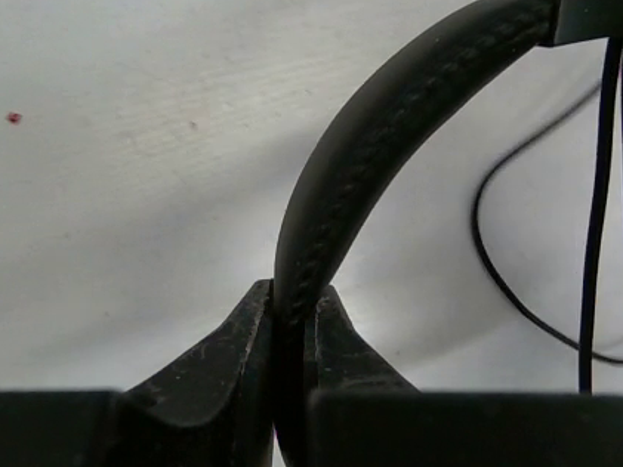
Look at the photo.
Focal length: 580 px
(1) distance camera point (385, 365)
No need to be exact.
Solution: approx. 9cm
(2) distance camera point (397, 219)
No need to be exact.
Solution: approx. 26cm
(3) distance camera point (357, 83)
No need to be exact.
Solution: approx. 25cm
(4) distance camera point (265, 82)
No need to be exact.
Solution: approx. 24cm
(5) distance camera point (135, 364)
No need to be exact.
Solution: approx. 24cm
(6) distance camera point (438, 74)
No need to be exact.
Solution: approx. 10cm
